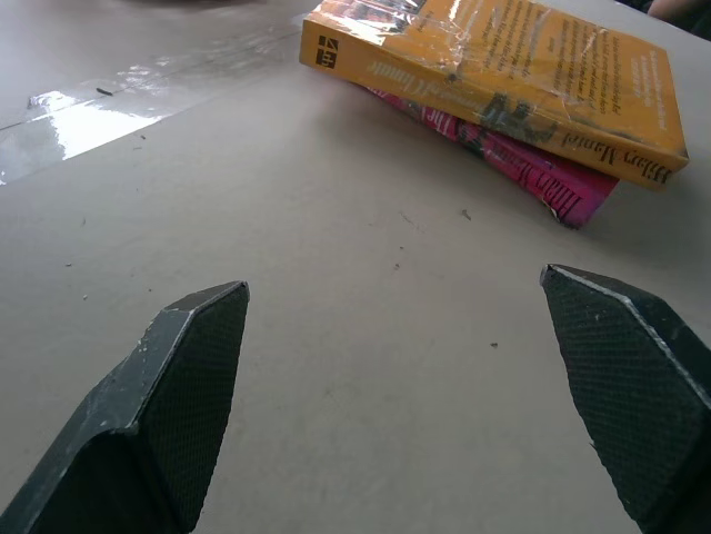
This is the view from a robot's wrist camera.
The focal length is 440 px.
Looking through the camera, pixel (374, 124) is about 269 millimeters away.
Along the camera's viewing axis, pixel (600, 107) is 227 millimeters out.
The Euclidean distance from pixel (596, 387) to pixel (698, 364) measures 22 millimeters.
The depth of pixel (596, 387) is 80 millimeters.
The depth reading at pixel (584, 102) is 227 millimeters.
